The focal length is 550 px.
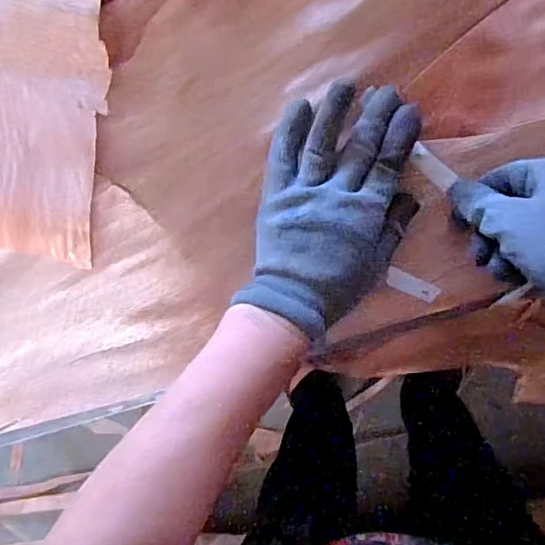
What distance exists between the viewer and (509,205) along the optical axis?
1.073 ft

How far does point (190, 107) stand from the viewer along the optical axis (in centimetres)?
37.9

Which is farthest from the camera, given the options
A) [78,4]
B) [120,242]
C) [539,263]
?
[120,242]

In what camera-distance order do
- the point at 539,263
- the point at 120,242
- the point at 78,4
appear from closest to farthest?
1. the point at 539,263
2. the point at 78,4
3. the point at 120,242

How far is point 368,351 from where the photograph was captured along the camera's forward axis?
116.4cm

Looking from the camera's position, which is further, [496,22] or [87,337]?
[87,337]

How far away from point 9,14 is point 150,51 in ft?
0.31

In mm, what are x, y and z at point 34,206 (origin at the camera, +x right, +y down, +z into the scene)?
(-171, -47, 397)

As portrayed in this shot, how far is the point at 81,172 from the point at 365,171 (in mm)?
194

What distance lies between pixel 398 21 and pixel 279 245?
16.2cm

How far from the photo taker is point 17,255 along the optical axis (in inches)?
16.46

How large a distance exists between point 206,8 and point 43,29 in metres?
0.11

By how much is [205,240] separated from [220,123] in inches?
3.29

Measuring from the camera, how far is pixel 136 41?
35.9 centimetres

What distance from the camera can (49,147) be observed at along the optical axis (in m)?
0.39

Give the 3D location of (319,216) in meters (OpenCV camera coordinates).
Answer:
(0.030, -0.035, 0.345)

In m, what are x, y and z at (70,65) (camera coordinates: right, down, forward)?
(-0.133, -0.136, 0.363)

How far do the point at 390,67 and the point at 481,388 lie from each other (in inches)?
34.42

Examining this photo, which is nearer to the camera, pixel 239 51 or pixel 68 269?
pixel 239 51

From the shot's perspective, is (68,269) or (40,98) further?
(68,269)

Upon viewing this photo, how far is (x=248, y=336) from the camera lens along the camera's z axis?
342 millimetres

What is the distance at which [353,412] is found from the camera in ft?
3.84

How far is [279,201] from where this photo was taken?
1.183 ft
